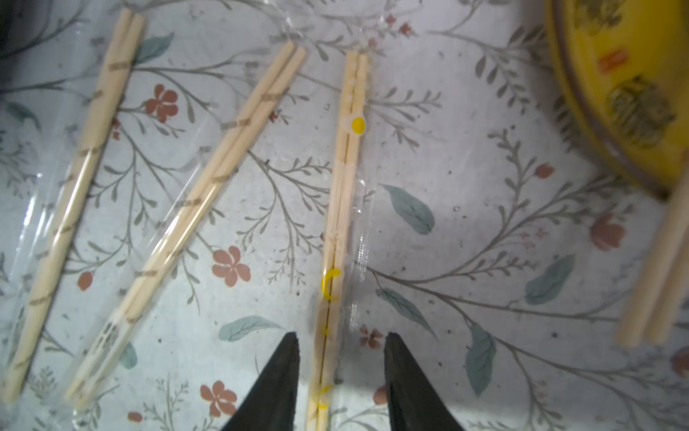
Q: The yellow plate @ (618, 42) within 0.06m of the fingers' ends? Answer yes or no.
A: No.
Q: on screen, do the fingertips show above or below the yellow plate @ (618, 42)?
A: Below.
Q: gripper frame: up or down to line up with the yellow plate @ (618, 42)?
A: Up.
